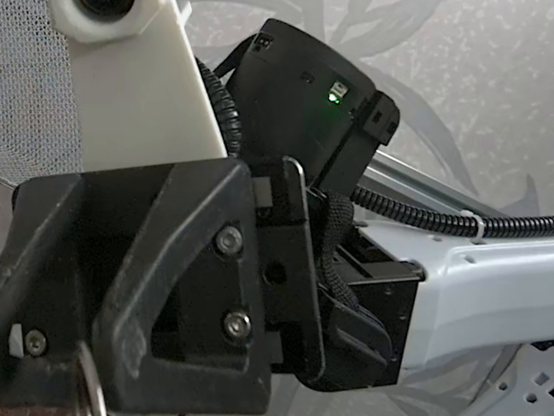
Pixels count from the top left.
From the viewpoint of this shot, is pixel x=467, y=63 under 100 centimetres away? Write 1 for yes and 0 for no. 1
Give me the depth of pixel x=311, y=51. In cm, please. about 24.9 centimetres
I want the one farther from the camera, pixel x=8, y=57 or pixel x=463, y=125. pixel x=463, y=125
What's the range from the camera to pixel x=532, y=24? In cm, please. about 69.4 centimetres
